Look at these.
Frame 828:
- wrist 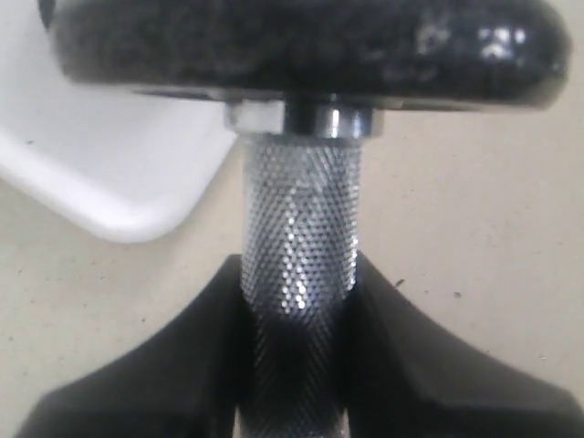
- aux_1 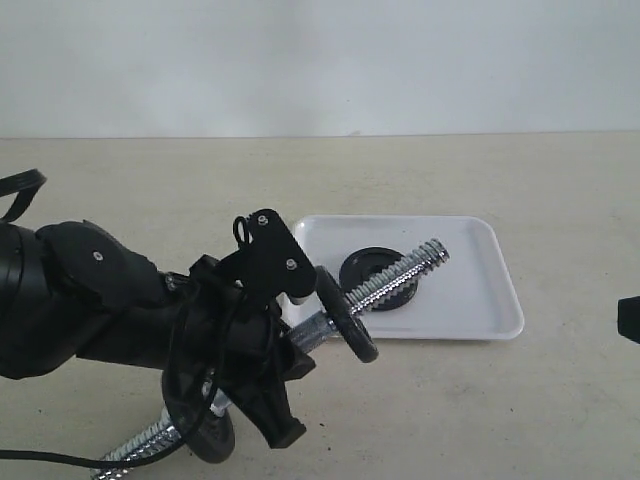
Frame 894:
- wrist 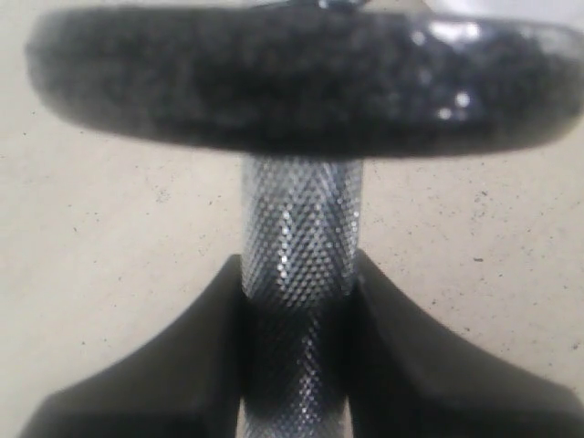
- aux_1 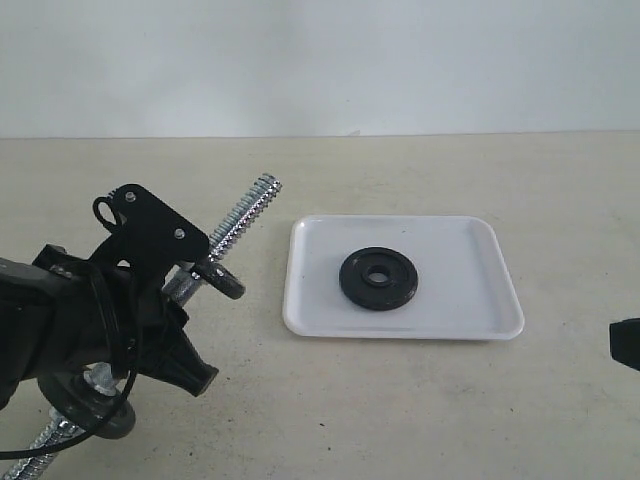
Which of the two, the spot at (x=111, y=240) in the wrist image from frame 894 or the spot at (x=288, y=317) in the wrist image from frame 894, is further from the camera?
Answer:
The spot at (x=111, y=240) in the wrist image from frame 894.
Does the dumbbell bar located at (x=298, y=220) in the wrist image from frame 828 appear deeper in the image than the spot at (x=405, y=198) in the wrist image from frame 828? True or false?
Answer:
false
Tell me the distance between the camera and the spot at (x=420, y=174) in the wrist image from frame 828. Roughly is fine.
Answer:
Looks like 20 centimeters.
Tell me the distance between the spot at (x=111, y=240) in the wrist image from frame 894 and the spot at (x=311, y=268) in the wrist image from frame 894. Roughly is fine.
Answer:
It's about 19 centimeters.
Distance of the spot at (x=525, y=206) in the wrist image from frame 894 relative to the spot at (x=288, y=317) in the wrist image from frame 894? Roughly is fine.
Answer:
Roughly 13 centimeters in a straight line.
